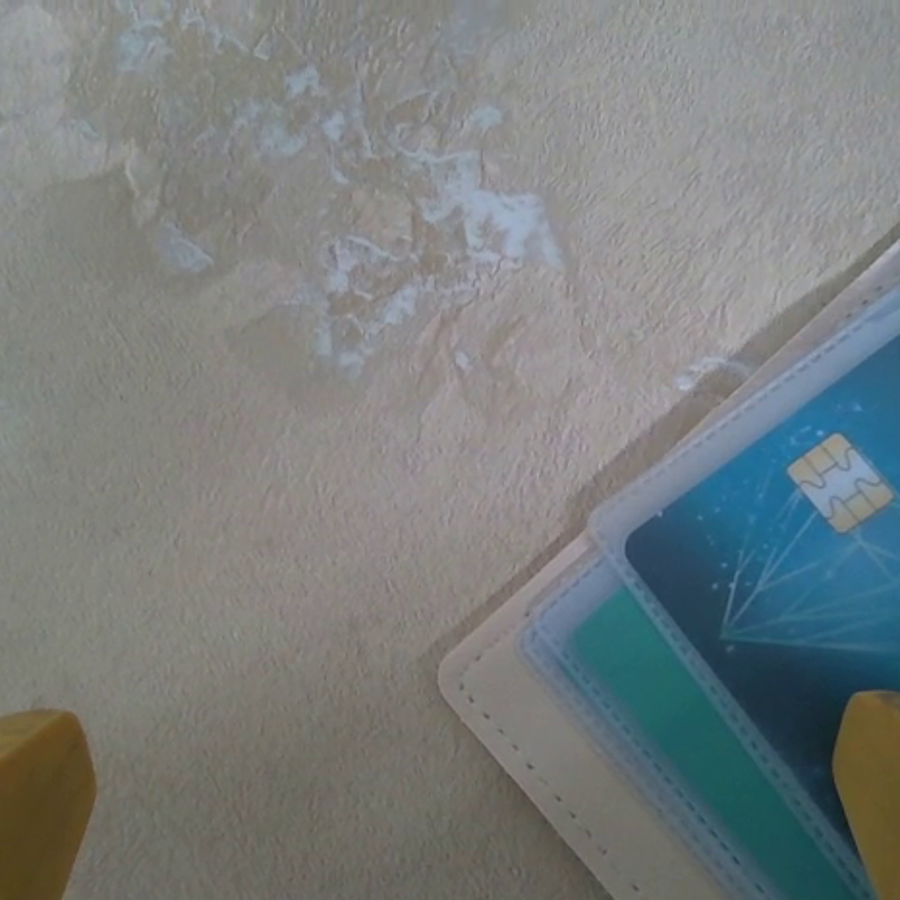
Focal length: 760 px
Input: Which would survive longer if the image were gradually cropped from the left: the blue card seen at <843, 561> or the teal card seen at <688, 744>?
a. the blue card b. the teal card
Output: a. the blue card
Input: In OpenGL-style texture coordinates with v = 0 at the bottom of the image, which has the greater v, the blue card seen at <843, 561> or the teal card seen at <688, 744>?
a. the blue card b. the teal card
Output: a. the blue card
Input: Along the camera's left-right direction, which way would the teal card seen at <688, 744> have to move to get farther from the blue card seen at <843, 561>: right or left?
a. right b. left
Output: b. left
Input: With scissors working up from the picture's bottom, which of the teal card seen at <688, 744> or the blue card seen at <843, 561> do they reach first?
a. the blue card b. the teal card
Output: b. the teal card
